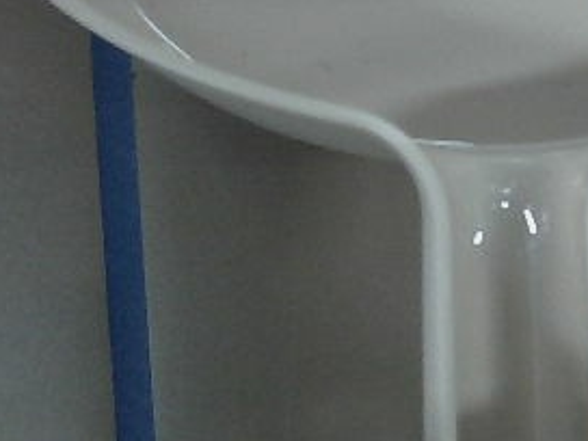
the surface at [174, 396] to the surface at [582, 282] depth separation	11 centimeters
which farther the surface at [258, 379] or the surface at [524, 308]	the surface at [258, 379]
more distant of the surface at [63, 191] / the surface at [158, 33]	the surface at [63, 191]
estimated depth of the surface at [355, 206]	26 centimeters
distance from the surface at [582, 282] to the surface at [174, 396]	14 centimeters
